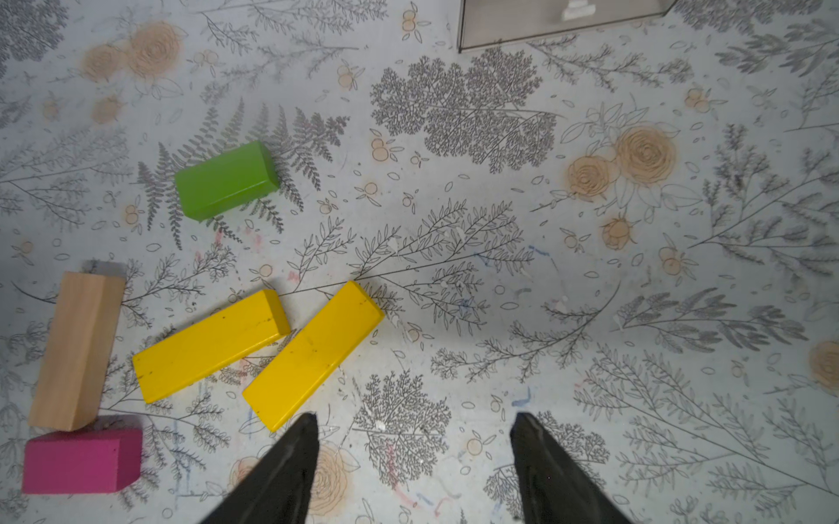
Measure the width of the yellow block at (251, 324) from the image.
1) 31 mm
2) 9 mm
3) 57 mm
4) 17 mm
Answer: 1
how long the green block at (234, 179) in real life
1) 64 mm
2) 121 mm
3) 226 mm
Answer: 1
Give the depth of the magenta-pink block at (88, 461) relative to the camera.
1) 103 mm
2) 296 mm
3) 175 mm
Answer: 3
